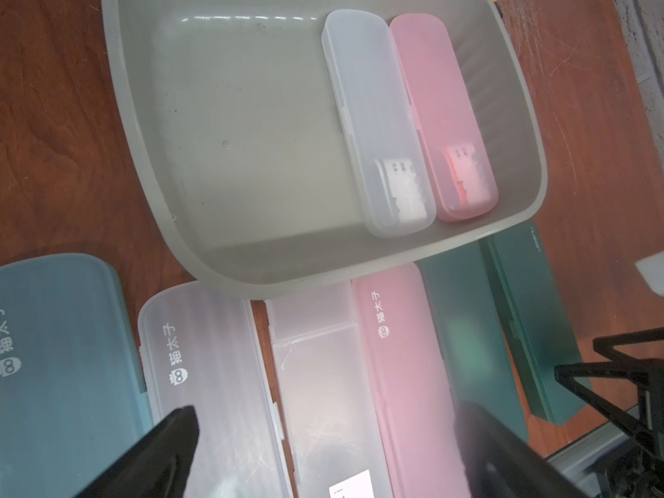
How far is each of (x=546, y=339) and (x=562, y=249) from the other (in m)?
0.132

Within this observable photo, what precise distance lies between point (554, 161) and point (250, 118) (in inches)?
15.81

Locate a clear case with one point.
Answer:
(213, 366)

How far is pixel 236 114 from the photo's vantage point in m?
0.241

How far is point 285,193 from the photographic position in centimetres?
24.4

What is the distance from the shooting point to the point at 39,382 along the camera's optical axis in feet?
0.536

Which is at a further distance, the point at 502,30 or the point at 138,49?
the point at 502,30

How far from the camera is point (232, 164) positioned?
23.3 centimetres

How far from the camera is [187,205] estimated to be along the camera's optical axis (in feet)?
0.707

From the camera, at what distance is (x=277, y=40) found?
0.872 ft

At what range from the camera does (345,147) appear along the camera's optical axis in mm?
274

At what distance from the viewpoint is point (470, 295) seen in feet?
0.913

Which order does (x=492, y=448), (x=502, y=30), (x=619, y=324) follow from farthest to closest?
(x=619, y=324) > (x=502, y=30) > (x=492, y=448)

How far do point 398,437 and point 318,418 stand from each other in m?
0.074

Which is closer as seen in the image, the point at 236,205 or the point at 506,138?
the point at 236,205

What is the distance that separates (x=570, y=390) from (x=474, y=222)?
18.2 cm

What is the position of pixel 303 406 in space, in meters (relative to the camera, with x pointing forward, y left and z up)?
(0.214, 0.022, -0.115)

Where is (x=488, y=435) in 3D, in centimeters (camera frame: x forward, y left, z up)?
(7.6, -4.3, -4.8)
